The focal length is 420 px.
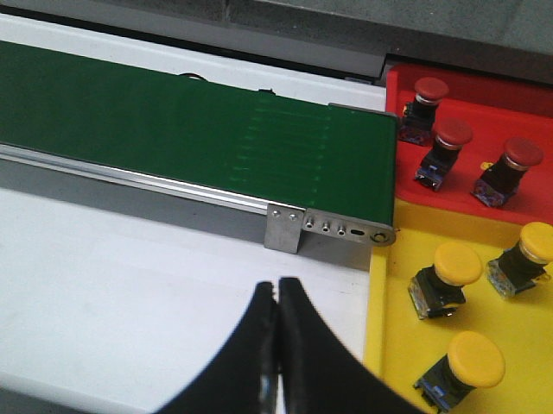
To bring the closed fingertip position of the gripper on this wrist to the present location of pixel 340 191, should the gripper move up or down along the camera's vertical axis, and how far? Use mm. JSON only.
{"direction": "up", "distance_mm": 37}

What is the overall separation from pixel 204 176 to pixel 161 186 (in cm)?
3.9

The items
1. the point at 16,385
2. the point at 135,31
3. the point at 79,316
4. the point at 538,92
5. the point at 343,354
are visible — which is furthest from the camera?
the point at 135,31

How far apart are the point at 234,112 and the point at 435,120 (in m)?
0.28

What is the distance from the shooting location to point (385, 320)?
1.242 feet

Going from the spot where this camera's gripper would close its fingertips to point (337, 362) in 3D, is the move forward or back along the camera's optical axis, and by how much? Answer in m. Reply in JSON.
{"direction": "back", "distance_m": 0.043}

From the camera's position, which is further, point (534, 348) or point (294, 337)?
point (534, 348)

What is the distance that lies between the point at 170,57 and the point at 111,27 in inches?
4.45

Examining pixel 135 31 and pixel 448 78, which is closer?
pixel 448 78

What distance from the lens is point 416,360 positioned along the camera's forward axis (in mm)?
360

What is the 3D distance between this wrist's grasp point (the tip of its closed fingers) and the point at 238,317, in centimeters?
27.2

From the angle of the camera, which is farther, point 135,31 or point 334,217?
point 135,31

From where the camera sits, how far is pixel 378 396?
0.06m

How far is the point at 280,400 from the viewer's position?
286 mm

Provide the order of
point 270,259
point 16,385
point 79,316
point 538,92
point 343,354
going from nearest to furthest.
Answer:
point 343,354, point 16,385, point 79,316, point 270,259, point 538,92

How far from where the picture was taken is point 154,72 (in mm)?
476

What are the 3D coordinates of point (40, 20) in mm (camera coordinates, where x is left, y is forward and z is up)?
(360, 661, 273)

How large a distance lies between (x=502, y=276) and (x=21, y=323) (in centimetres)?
42.4

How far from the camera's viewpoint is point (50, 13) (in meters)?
0.66

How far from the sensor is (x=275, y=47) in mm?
609

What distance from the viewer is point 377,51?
56.7cm

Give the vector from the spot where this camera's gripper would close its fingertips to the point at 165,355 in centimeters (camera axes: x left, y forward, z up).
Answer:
(9.2, 23.4, -9.8)

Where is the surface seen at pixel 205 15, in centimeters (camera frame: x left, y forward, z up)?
(9.4, 58.7, 24.9)

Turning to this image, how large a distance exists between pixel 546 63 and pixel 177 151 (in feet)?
1.50

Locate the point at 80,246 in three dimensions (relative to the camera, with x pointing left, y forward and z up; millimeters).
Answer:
(185, 411, -47)

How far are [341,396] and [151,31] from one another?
667 mm

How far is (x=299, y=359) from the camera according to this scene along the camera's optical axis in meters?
0.08
